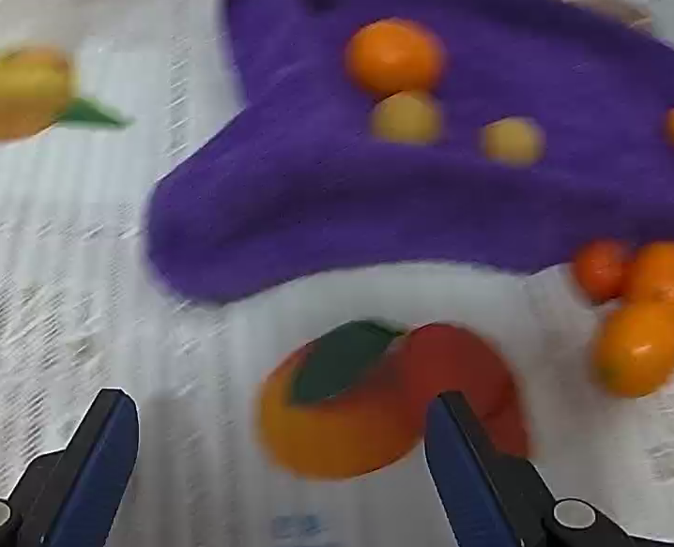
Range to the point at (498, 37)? 333 millimetres.
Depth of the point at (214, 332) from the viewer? 154 millimetres.
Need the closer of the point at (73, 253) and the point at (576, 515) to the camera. The point at (576, 515).
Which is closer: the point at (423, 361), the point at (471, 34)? The point at (423, 361).
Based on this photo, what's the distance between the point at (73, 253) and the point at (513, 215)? 139 millimetres.
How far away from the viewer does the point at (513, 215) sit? 186 millimetres.
